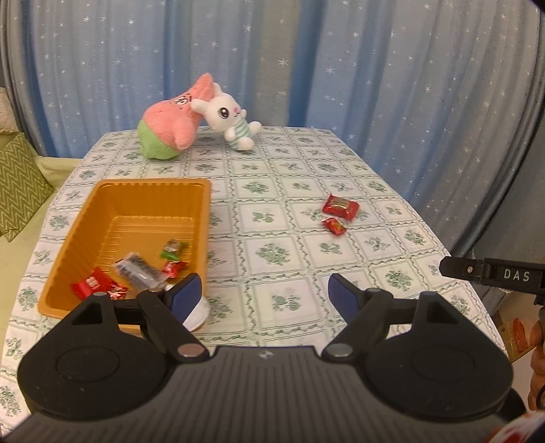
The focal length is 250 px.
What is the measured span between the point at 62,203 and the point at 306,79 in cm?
84.4

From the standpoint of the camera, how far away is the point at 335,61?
745 millimetres

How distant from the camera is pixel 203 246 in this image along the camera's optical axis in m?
0.313

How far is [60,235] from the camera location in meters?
0.354

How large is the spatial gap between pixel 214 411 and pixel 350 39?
3.105 feet

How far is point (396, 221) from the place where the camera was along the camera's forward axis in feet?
1.633

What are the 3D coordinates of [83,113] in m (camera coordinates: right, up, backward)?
(-0.834, 0.465, -0.873)

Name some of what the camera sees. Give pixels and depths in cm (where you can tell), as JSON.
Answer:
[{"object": "orange tray", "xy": [85, 218], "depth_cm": 32.6}, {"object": "green cushion", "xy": [17, 184]}, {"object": "green-patterned cloth", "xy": [273, 252], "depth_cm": 40.1}, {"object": "white bunny plush", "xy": [228, 118], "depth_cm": 58.3}]

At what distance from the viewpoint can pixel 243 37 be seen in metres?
0.721

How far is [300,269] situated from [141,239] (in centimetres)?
26.4

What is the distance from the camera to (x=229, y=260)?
0.380 meters

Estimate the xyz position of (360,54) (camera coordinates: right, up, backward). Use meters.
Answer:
(0.334, 0.564, -0.718)

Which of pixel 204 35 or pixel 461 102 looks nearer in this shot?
pixel 204 35

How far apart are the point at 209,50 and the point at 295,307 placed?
2.741 ft

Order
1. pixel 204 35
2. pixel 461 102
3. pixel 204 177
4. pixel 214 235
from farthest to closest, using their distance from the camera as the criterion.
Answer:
pixel 461 102 > pixel 204 35 > pixel 204 177 > pixel 214 235

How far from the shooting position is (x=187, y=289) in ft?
0.385

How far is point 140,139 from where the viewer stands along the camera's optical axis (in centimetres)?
54.5

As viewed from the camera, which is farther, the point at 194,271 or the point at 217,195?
the point at 217,195
